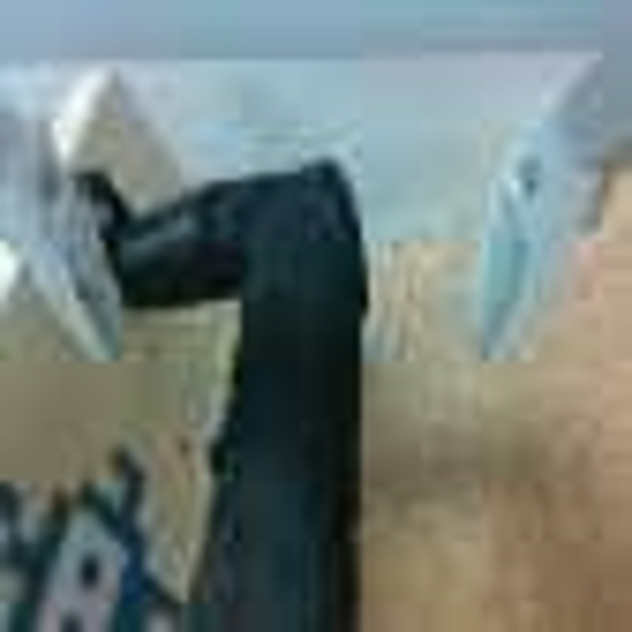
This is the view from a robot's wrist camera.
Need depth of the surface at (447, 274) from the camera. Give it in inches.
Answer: Around 15.7 in.
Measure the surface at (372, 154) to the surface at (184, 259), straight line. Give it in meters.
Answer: Looks like 0.241 m.
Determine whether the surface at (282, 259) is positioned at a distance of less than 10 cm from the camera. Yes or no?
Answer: no
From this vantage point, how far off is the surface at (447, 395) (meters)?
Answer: The depth is 0.347 m.
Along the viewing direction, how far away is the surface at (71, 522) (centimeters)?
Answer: The surface at (71, 522) sits about 19.3 cm away.
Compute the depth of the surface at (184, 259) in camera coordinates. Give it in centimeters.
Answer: Maybe 22.0 cm.
